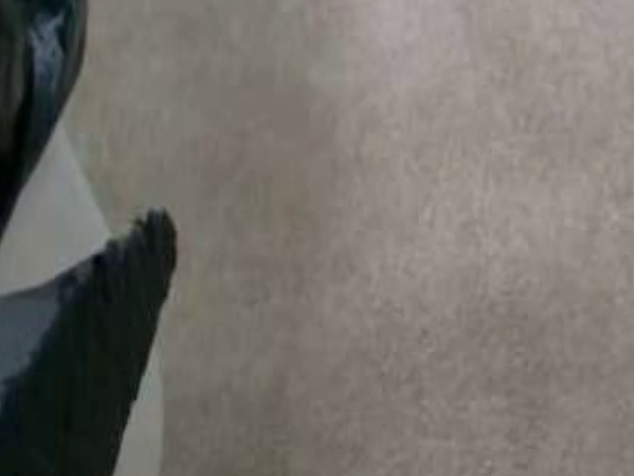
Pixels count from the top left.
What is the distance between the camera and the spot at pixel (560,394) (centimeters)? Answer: about 51.7 centimeters
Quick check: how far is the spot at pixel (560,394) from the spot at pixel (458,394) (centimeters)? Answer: about 7.4 centimeters
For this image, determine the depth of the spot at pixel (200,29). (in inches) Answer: about 31.5 inches
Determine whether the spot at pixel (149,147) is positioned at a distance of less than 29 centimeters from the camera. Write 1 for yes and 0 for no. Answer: 0
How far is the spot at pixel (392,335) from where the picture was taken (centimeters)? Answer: about 57.0 centimeters
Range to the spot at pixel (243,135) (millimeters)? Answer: about 712 millimeters
